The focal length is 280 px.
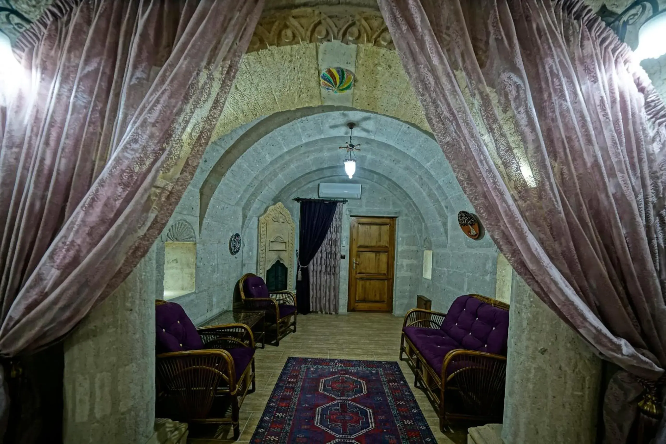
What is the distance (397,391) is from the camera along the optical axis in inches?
121

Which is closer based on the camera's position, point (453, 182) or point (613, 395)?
point (613, 395)

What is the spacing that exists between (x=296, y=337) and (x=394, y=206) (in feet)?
11.8

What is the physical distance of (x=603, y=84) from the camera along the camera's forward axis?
1327mm

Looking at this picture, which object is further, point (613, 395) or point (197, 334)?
point (197, 334)

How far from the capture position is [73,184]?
4.09 feet

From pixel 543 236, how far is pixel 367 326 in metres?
4.78

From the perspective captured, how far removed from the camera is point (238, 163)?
12.9 ft

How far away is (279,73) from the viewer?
196cm

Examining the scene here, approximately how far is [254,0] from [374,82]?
99 cm

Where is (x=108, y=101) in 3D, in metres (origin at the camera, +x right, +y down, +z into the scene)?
(-1.07, -0.58, 1.33)

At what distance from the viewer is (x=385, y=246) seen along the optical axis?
6656mm

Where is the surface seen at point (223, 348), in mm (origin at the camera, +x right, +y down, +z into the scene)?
(-1186, 1373, 2996)

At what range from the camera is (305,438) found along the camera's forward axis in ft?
7.56

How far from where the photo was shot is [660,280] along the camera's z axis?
1.23 m

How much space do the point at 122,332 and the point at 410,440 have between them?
233 cm

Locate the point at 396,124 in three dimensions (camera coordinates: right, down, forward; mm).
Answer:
(838, -1298, 3666)

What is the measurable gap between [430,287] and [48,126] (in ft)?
18.6

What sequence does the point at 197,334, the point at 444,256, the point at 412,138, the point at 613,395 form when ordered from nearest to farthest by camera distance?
the point at 613,395
the point at 197,334
the point at 412,138
the point at 444,256

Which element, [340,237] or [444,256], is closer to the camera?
[444,256]

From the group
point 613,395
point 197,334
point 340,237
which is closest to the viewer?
point 613,395

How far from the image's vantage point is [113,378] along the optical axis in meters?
1.33

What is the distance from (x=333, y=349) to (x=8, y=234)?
12.6 feet
